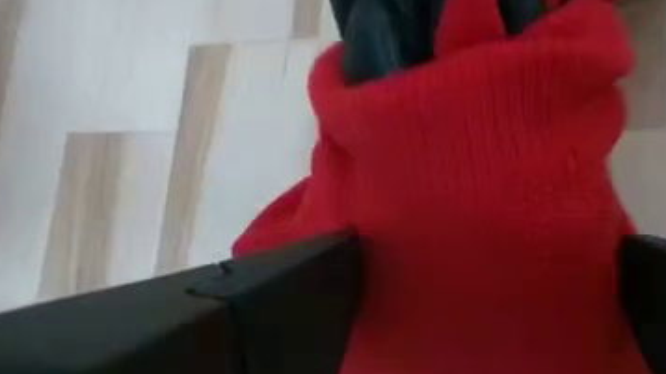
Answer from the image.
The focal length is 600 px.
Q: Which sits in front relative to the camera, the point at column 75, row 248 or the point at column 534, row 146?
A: point at column 534, row 146
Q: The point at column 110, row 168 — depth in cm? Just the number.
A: 19.2
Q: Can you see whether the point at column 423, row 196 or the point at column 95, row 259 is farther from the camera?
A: point at column 95, row 259
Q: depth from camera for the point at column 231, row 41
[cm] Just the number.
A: 17.8
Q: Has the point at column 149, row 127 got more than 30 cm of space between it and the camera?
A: no
